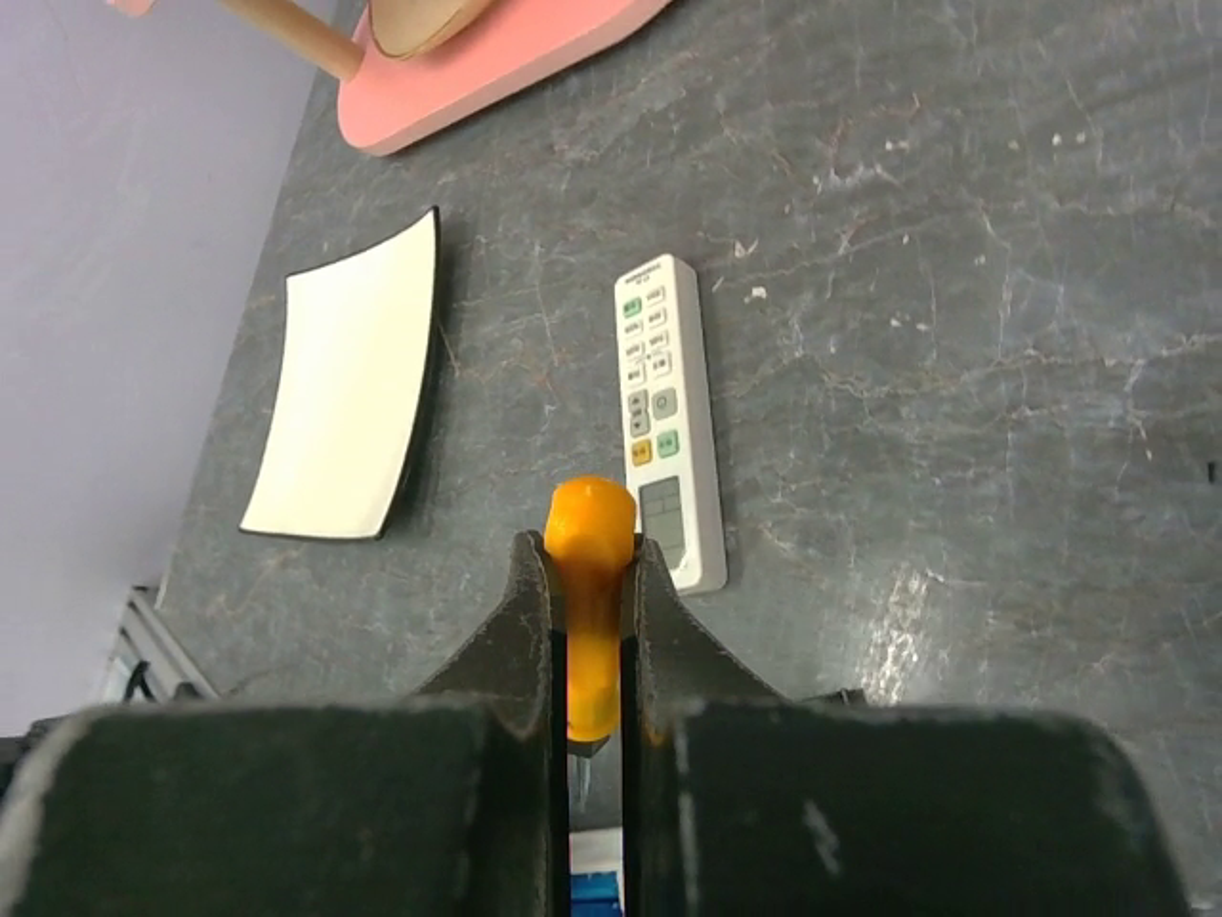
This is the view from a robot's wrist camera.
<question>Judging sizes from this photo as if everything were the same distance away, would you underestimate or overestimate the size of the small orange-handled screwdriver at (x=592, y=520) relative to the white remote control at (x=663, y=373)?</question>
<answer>overestimate</answer>
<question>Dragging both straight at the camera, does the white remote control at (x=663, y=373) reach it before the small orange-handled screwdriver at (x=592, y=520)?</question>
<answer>no</answer>
